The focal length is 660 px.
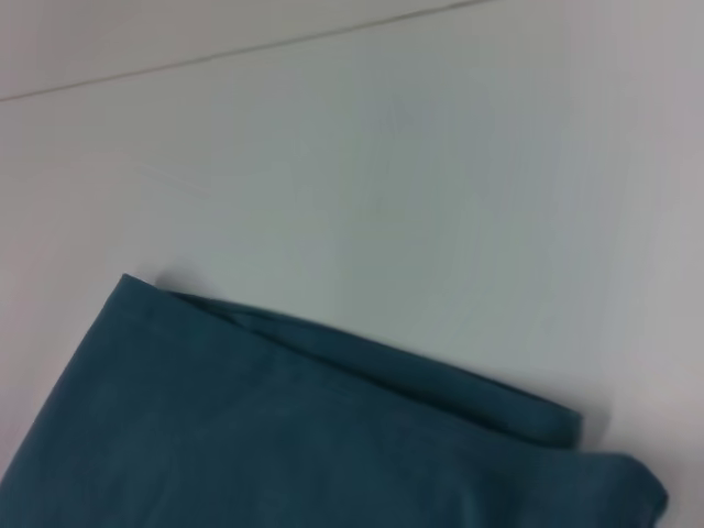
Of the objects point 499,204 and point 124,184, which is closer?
point 499,204

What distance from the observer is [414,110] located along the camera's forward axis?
1.029 feet

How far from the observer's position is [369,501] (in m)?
0.25

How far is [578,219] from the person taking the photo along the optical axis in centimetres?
25.0

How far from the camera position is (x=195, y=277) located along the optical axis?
0.34m

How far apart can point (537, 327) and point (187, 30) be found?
320 mm

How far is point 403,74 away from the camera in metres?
0.33

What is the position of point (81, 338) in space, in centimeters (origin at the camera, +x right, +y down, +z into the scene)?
(-15.3, 3.9, 37.1)

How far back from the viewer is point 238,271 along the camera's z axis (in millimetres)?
330

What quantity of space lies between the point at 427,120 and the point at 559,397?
142mm

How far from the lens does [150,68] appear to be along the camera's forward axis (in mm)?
446

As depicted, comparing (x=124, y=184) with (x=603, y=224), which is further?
(x=124, y=184)

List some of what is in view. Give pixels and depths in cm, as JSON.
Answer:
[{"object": "shirt", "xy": [330, 440], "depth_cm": 26.3}]

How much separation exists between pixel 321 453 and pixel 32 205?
0.30 meters

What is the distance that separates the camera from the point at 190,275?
1.136 ft

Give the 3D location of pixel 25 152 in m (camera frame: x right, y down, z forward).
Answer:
(-0.240, -0.083, 0.486)

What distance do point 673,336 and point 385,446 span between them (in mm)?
107
